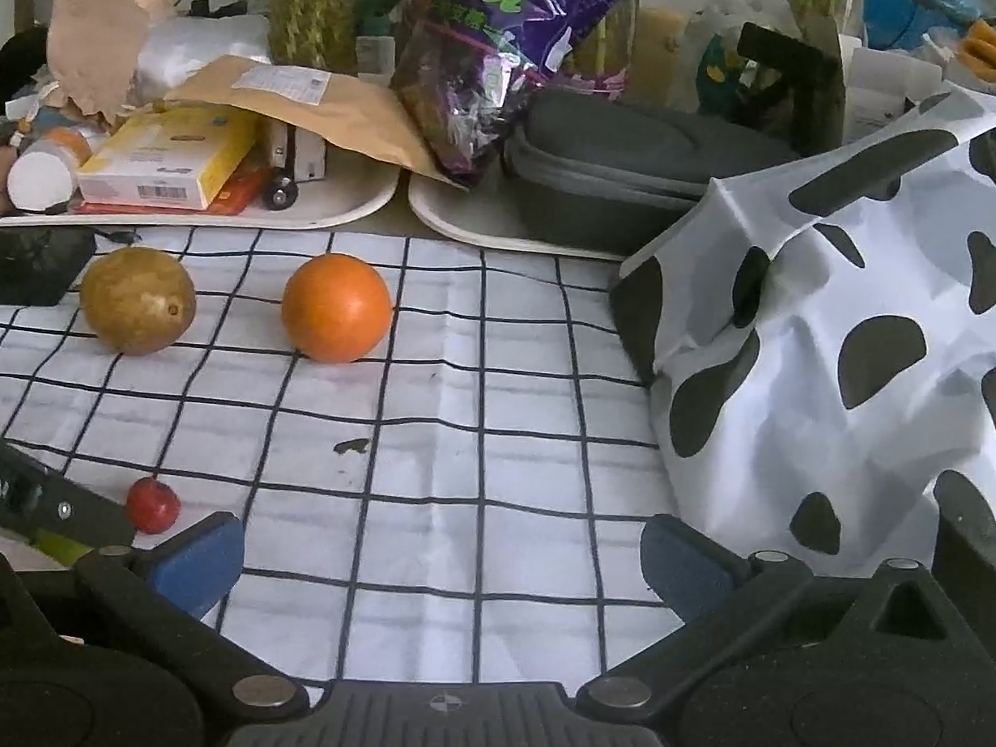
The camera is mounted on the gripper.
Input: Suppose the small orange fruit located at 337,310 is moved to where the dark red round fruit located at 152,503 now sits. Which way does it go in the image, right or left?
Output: left
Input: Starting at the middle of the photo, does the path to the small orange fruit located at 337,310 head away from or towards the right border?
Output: away from
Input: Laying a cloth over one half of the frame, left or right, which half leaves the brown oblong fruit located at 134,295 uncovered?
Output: right
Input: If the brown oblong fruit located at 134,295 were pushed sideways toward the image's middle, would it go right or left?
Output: right
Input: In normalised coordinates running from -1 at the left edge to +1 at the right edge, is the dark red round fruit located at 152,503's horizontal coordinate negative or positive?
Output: negative
